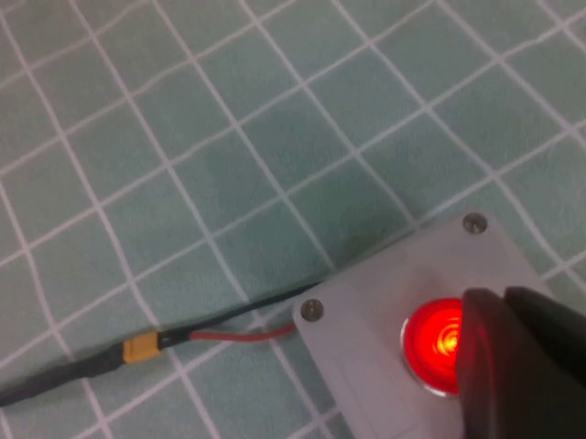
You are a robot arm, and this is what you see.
Prompt: Compute the depth of the surface at (x=289, y=414) in camera coordinates. Give it in inches. Roughly is fine.
Response: 9 in

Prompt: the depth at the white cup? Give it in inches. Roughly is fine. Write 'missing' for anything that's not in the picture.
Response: missing

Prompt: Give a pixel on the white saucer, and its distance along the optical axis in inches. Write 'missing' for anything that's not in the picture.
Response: missing

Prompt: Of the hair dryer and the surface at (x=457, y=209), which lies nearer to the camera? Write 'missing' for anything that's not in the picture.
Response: missing

Prompt: Give a pixel on the glowing button, and its distance along the optical axis in inches. Write 'missing' for anything that's not in the picture.
Response: (x=437, y=343), 6 in

